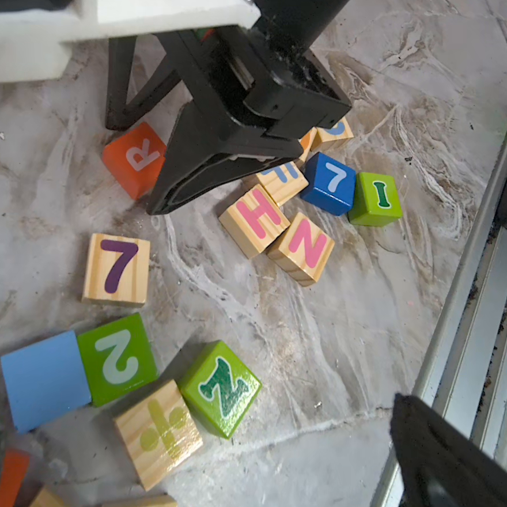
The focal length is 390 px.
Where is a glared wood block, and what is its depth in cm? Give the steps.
Pixel: (222, 386)
Edges: (195, 363), (245, 414)
Size in pixels = sqrt((245 - 195)**2 + (414 - 363)**2) = 71 px
Real size ~ 3.1 cm
Distance from the camera = focal length * real size / size in pixels = 390 * 3.1 / 71 = 17.0 cm
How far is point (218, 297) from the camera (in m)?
0.21
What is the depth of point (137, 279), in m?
0.19
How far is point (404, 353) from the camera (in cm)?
24.2
